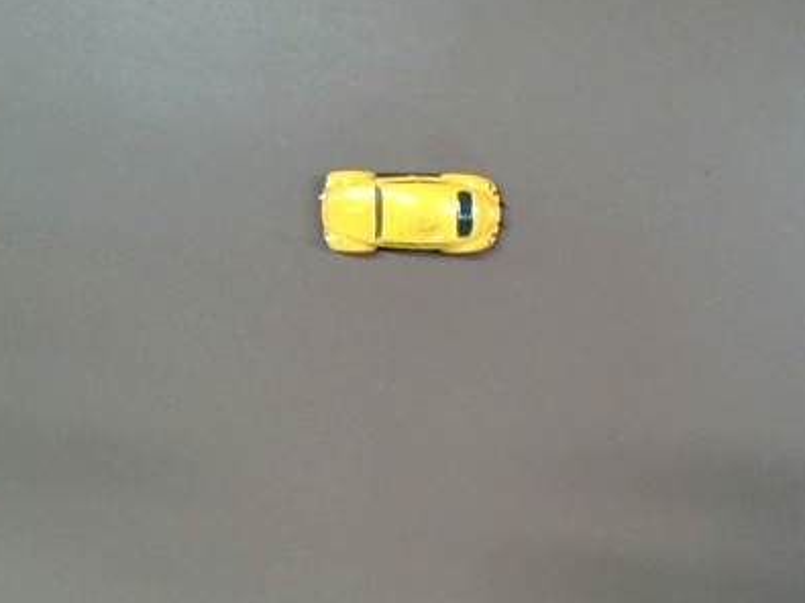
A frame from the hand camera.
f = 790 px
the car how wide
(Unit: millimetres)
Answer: 43 millimetres
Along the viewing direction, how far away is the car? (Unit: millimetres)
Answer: 456 millimetres
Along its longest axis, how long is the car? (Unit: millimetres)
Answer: 106 millimetres
